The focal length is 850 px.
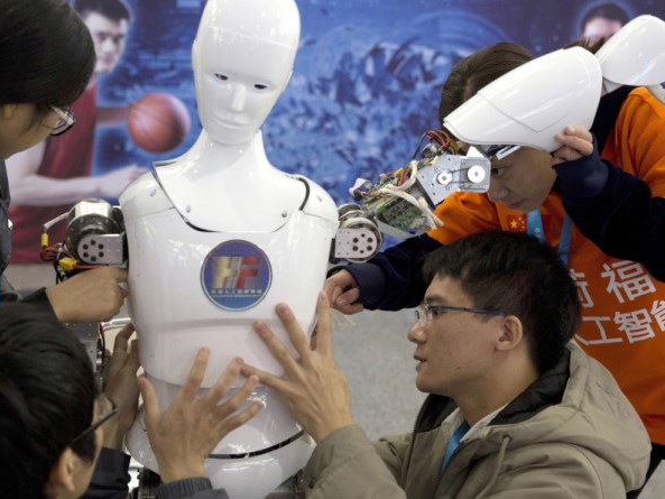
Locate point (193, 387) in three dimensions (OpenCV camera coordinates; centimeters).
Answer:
(-20, 20, 125)

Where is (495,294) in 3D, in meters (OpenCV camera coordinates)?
(0.27, 0.07, 1.40)

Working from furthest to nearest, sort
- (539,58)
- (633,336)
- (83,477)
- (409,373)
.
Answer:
(409,373) > (633,336) > (539,58) > (83,477)

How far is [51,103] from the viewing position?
49.6 inches

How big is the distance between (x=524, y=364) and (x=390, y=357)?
7.28 ft

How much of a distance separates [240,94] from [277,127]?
106 inches

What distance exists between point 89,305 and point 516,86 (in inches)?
28.6

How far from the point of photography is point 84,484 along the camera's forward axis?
98cm

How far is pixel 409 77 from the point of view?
13.1ft

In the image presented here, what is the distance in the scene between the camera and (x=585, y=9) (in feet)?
13.2

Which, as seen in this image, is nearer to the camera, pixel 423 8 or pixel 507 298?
pixel 507 298

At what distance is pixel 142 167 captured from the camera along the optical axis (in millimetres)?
3931

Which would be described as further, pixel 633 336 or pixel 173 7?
pixel 173 7

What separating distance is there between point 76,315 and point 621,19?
11.4 ft

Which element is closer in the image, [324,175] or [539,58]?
[539,58]

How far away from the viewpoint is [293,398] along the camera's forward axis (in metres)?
1.29

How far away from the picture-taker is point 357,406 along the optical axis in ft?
10.4

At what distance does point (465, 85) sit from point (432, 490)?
2.29 ft

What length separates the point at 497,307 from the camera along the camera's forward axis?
140 cm

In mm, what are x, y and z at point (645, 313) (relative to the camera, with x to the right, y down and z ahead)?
(567, 116, 1551)

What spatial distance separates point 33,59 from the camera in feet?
3.93

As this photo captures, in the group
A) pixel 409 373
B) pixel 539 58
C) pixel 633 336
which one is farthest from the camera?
pixel 409 373

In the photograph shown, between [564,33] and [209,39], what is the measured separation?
124 inches
